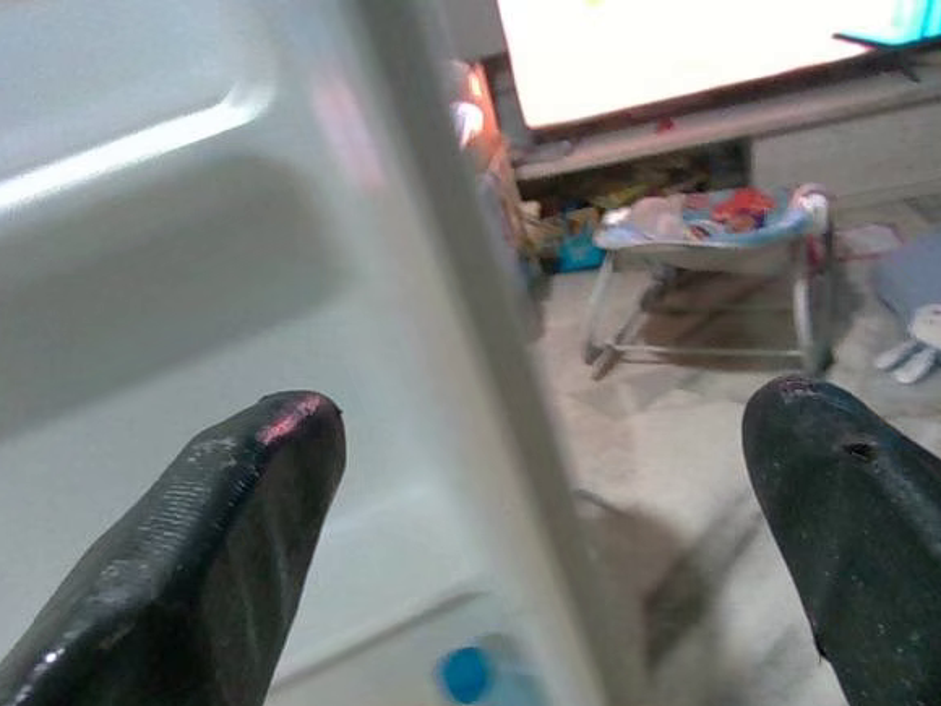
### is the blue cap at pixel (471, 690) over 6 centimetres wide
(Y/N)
N.

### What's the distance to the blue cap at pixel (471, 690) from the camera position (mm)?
372 millimetres.

